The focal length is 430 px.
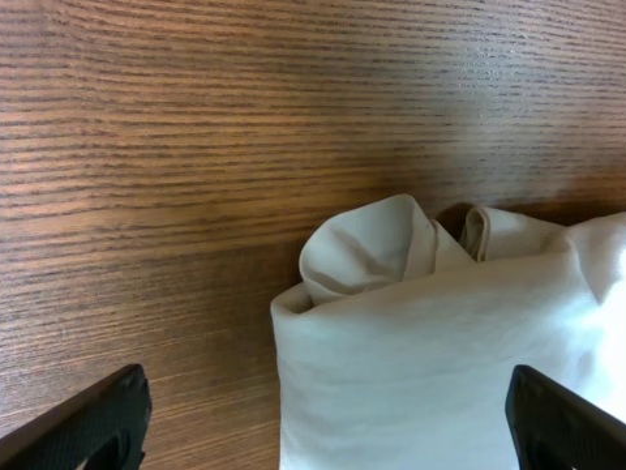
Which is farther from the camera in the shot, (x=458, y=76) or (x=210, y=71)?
(x=458, y=76)

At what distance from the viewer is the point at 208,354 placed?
149mm

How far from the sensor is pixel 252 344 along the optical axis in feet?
0.51

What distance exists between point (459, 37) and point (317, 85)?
0.05m

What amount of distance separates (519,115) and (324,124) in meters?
0.08

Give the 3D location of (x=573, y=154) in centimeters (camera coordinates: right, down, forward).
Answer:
(11.2, -3.5, 17.7)

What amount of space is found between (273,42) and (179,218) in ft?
0.19

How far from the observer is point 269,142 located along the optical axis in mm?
128

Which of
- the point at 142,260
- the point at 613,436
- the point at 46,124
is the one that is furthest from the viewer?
the point at 142,260

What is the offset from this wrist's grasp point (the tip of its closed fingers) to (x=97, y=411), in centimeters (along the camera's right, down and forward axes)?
(-4.2, -0.3, -1.9)

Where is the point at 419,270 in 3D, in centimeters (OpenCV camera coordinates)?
(3.9, 1.3, 15.5)

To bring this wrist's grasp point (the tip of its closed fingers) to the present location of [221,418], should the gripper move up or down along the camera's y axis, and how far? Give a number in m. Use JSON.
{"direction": "down", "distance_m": 0.036}

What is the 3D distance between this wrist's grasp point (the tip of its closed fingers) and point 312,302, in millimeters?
52

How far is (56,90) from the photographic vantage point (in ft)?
0.34

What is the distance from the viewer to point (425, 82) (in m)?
0.14

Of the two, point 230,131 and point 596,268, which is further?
point 596,268

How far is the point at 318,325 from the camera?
12.8cm

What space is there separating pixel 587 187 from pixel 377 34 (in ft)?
0.42

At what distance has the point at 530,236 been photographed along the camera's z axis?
0.17m

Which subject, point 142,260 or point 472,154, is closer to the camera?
point 142,260

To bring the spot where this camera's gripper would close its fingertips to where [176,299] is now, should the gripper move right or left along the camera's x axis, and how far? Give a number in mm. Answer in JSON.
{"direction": "left", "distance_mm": 47}

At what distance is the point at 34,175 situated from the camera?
0.11 metres

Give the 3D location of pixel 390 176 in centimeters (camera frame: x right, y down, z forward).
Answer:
(2.7, -2.0, 14.8)

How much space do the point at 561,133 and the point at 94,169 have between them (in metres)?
0.17

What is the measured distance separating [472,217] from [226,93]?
10.4 centimetres

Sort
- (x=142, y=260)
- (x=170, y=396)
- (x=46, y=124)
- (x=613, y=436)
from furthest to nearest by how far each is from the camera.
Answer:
(x=170, y=396)
(x=142, y=260)
(x=46, y=124)
(x=613, y=436)

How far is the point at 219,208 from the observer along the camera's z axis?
5.15 inches
